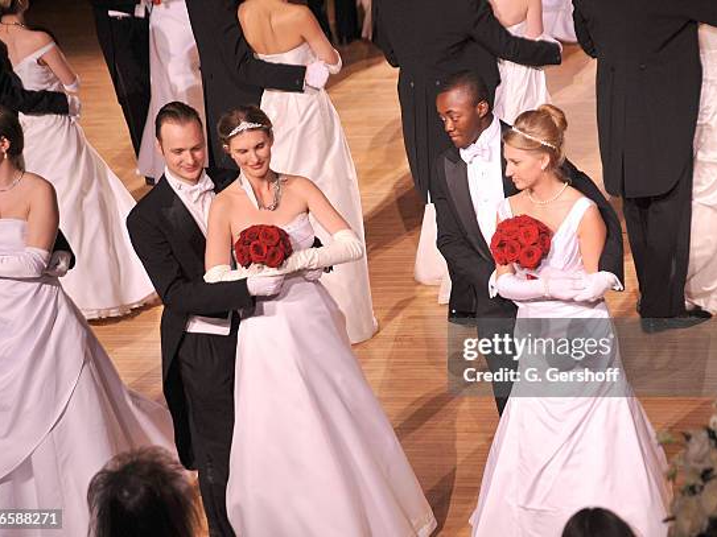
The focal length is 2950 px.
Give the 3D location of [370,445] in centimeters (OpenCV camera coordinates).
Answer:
(4, 62, 1035)

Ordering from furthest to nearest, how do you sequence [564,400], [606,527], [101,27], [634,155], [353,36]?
[353,36]
[101,27]
[634,155]
[564,400]
[606,527]

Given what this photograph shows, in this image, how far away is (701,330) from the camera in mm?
13780

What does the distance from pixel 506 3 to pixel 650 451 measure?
508 centimetres

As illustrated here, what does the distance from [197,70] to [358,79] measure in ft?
18.5

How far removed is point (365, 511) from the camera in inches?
403

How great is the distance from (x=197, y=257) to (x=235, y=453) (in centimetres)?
70

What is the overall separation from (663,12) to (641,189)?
1.03 meters

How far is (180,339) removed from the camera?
10308mm

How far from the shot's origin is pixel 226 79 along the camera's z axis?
46.3ft

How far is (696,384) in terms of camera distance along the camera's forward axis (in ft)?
42.1

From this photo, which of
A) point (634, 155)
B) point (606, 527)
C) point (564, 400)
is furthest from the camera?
point (634, 155)

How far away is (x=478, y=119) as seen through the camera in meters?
11.3

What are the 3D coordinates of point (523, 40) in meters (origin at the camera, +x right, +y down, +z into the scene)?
(0.80, -1.11, 14.38)

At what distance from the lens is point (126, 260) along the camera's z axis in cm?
1529

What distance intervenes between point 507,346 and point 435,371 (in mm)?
2524

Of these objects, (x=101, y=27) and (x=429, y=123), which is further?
(x=101, y=27)

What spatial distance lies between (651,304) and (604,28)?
1.42 m

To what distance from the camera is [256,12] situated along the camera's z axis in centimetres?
1345

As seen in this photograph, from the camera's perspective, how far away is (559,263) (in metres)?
9.75

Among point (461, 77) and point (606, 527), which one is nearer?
point (606, 527)

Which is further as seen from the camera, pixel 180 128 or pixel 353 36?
pixel 353 36

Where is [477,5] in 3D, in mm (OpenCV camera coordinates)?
(557, -1233, 13856)
